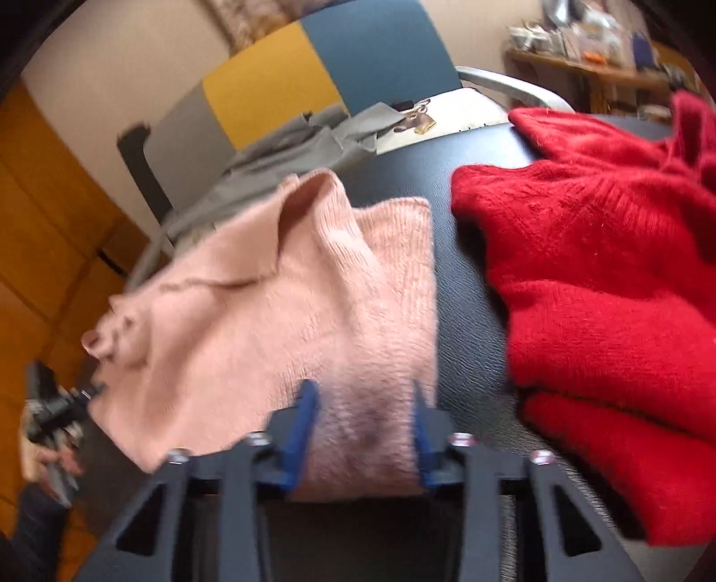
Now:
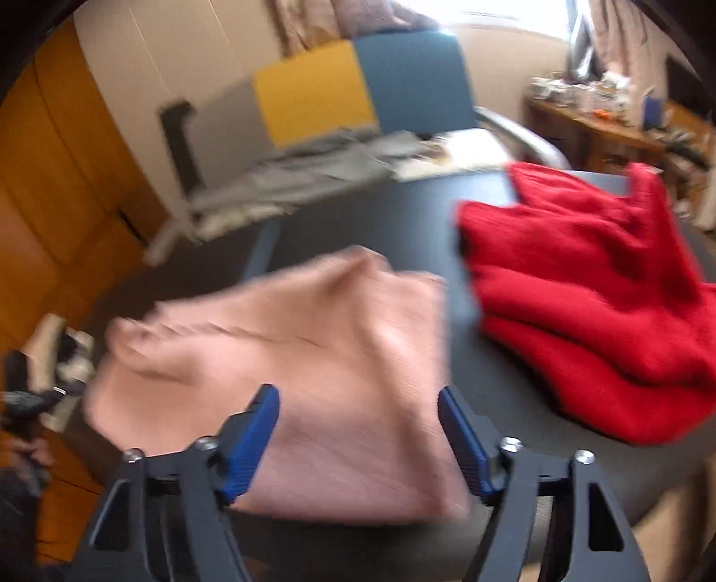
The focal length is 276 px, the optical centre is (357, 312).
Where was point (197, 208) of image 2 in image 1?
[170, 232]
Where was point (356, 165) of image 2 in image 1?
[327, 152]
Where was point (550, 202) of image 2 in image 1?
[582, 154]
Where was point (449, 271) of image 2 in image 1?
[460, 283]
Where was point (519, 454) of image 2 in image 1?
on the gripper
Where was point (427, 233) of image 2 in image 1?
hidden
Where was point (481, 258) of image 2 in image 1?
[514, 259]
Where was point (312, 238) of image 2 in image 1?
hidden
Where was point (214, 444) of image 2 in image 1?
on the gripper
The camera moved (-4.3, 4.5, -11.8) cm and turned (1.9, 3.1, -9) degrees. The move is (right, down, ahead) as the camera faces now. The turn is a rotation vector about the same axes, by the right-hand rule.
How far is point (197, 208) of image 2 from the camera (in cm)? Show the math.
In image 1: (170, 232)
Lens distortion: too large to triangulate
Depth by eye ≈ 87.9 cm
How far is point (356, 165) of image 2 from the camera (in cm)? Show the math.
In image 1: (327, 152)
Lens distortion: too large to triangulate
Depth by eye ≈ 71.1 cm
